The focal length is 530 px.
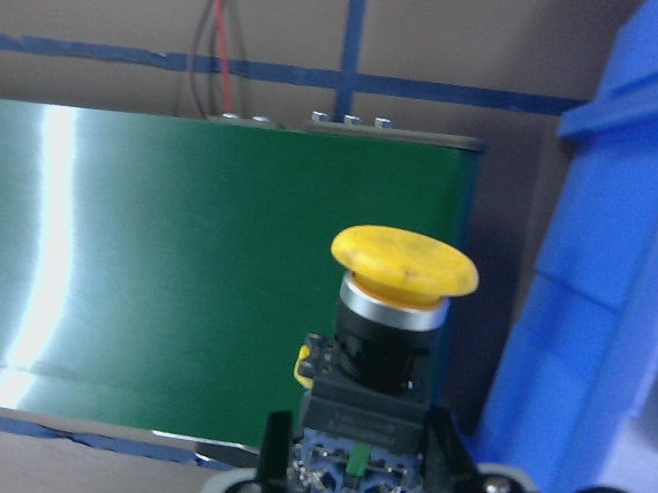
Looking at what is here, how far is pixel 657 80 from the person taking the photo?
0.740 ft

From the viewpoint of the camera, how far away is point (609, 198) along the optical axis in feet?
0.805

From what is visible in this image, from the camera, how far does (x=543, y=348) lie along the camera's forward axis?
26.5cm

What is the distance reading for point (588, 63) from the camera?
286mm

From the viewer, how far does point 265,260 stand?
240 mm

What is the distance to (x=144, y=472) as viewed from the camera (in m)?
0.332

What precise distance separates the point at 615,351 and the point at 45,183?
252mm

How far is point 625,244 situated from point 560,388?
6.8cm

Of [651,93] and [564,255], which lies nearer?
[651,93]

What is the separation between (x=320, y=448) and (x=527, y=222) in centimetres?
20.0

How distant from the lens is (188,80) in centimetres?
30.4

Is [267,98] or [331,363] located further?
[267,98]

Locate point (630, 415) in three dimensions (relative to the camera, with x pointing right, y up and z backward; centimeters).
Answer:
(11.0, -6.2, -19.5)

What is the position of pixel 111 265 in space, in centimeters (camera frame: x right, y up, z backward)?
(-10.1, -0.9, -24.7)

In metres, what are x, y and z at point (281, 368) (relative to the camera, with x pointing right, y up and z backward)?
(-0.021, -0.055, -0.242)

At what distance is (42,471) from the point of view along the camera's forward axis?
0.338m

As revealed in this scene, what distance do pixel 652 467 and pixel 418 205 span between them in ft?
0.695

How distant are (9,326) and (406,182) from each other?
200 millimetres

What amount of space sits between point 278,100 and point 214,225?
0.098 meters

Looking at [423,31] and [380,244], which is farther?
[423,31]

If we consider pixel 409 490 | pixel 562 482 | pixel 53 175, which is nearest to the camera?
pixel 409 490

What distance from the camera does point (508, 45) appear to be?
28.9 cm

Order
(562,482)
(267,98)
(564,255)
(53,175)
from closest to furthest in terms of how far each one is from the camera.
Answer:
(562,482), (53,175), (564,255), (267,98)
